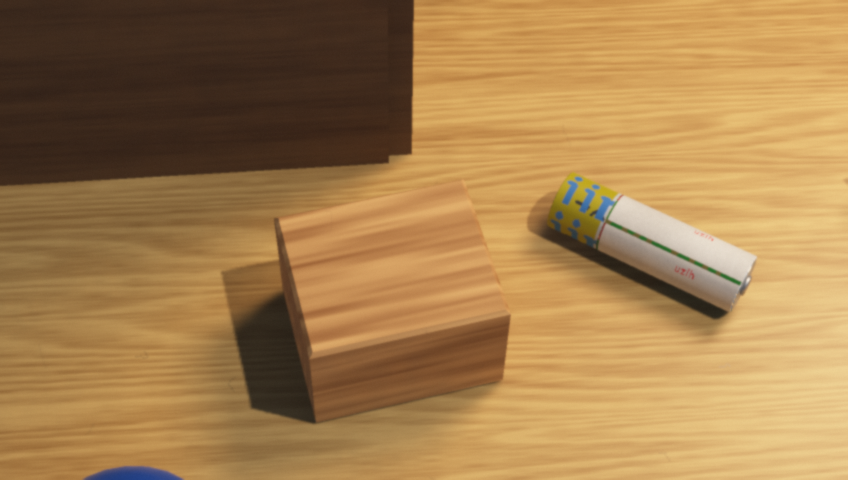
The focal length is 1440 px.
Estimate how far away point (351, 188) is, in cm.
52.2
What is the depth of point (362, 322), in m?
0.439
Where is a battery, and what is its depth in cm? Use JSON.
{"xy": [652, 241], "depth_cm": 48.8}
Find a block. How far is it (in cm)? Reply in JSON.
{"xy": [392, 299], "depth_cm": 44.4}
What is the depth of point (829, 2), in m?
0.578
